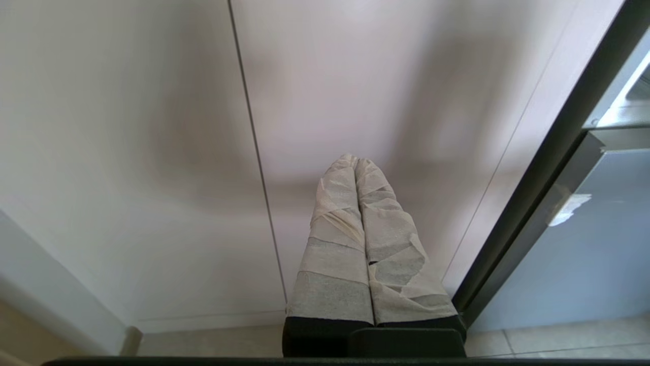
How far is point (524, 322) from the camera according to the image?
41.46 inches

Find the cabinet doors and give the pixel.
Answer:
[152, 127]

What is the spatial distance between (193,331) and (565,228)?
109.8 cm

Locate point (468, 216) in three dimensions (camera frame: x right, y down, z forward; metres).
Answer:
(0.332, 0.069, 0.750)

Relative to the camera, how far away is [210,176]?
0.59 metres

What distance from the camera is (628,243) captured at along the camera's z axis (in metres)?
0.73

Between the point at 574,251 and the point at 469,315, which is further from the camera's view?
the point at 469,315

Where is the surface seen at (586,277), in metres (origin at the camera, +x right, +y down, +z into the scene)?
(0.681, 0.236, 0.841)

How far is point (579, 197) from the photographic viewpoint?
59.5 cm

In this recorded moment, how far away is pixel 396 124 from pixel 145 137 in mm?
400

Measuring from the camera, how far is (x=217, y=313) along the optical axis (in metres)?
1.00

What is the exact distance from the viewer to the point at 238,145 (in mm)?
548

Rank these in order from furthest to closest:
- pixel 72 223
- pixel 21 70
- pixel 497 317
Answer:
pixel 497 317
pixel 72 223
pixel 21 70

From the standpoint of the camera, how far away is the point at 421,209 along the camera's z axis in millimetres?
718

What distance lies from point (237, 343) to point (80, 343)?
440mm

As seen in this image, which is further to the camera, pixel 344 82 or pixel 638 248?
pixel 638 248

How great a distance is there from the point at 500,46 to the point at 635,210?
1.539 ft

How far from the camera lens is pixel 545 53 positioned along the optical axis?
483 mm
